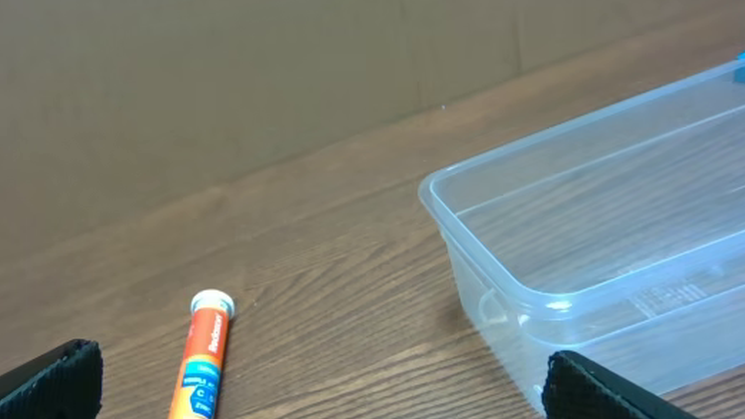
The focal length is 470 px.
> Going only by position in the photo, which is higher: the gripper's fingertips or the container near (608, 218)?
The container near (608, 218) is higher in the photo.
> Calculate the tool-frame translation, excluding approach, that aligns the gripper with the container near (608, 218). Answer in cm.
Aligning the claw with the container near (608, 218) in the end effector's frame takes 21.8 cm to the right and 9.3 cm down.
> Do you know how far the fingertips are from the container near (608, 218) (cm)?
Measured at the fingertips, my distance to the container near (608, 218) is 33.8 cm.
